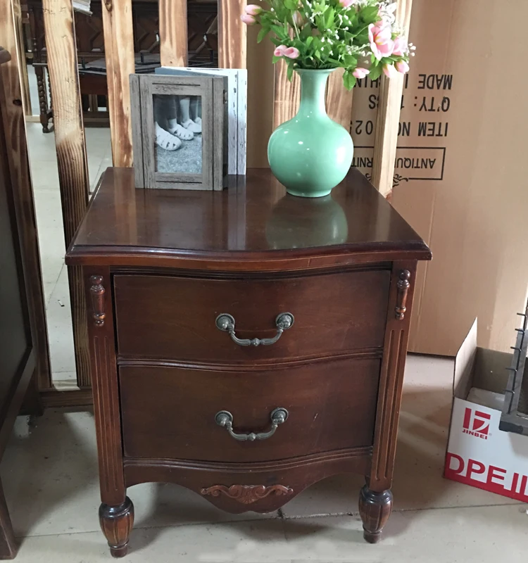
the celadon glaze vase seen at (311, 143) est. width	0.4 ft
depth at the celadon glaze vase seen at (311, 143)	4.9 ft
the wooden nightstand - width	1.8 ft
the celadon glaze vase seen at (311, 143) major axis length	0.7 ft
the wooden nightstand distance to camera	4.5 ft
camera depth of the top drawer seen at (253, 314)	4.5 ft
